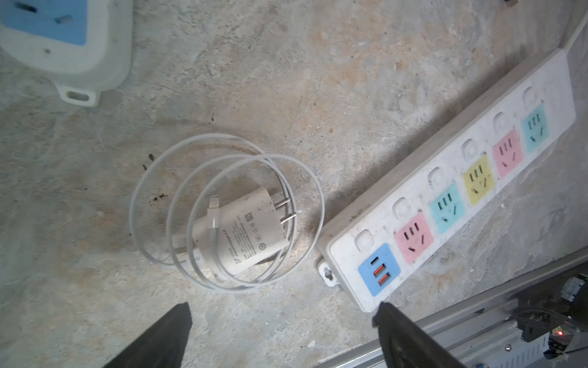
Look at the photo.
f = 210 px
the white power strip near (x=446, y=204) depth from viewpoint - 7 inches
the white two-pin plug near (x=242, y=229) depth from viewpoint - 6 inches
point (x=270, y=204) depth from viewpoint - 6 inches
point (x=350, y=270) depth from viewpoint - 7 inches
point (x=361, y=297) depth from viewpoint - 7 inches
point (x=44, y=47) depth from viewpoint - 4 inches
